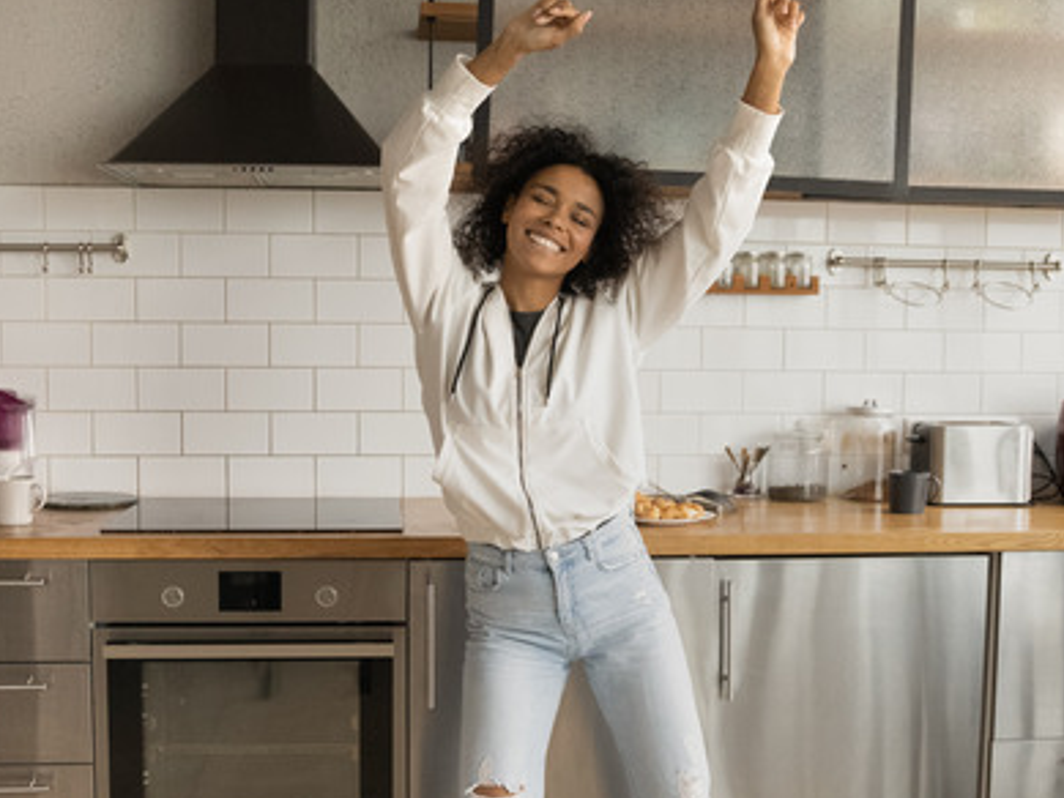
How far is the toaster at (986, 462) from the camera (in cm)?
352.7
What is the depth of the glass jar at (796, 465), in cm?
366.2
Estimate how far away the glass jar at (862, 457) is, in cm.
370.3
